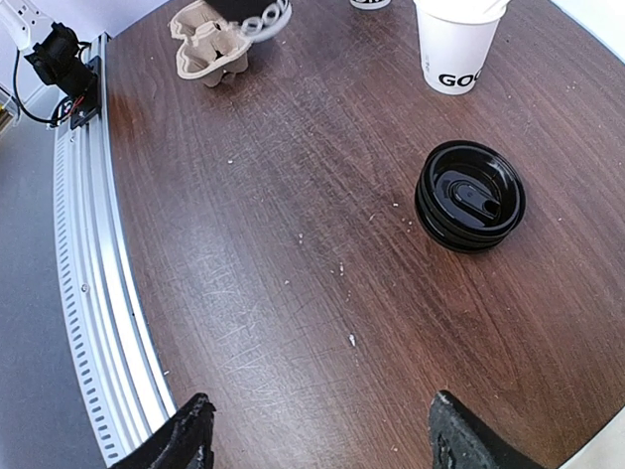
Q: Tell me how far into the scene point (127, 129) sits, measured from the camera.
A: approx. 42.2 centimeters
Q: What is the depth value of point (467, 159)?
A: approx. 25.9 centimeters
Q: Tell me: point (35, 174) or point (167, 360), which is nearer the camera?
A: point (167, 360)
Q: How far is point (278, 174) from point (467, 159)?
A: approx. 18.2 centimeters
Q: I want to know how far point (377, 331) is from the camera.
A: approx. 26.6 centimeters
